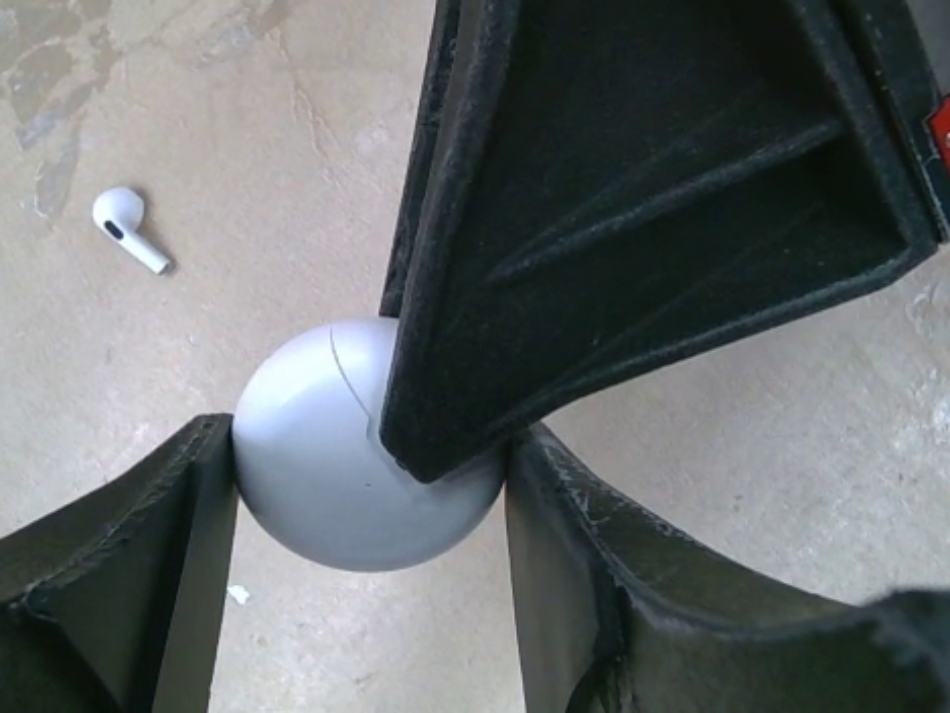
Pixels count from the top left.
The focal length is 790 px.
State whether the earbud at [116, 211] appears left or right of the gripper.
left
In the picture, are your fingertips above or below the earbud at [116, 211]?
below
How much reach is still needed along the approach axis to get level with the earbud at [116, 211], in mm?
112 millimeters
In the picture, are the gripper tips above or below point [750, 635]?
above
